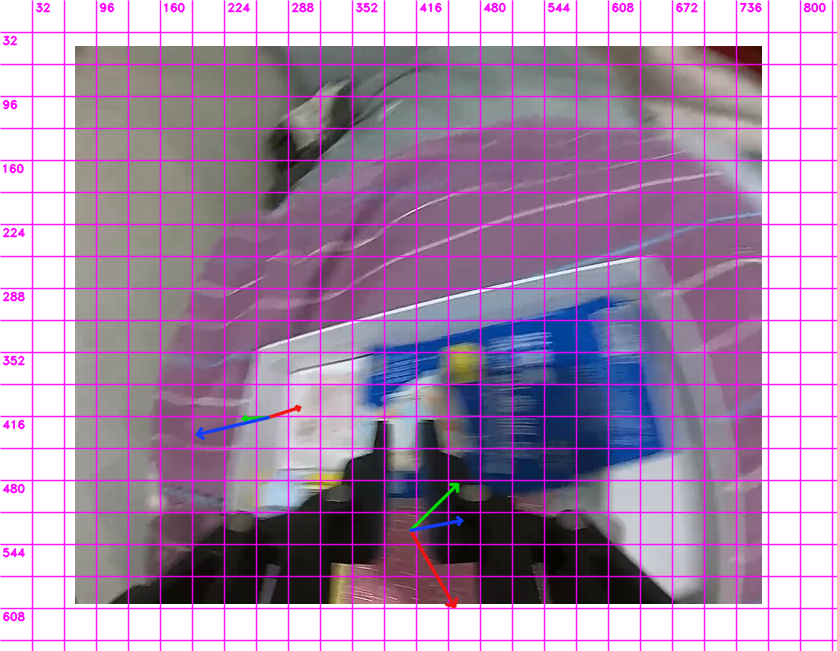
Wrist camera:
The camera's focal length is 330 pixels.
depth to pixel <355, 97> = 62.1 centimetres
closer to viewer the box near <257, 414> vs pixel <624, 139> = the box near <257, 414>
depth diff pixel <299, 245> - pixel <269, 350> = 5.0 centimetres
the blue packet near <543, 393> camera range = 16.2 centimetres
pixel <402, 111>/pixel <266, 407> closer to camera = pixel <266, 407>
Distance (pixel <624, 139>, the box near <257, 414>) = 40.8 centimetres
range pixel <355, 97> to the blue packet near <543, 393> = 76.8 centimetres
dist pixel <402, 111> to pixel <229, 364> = 44.5 centimetres
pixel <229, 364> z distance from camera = 22.4 centimetres
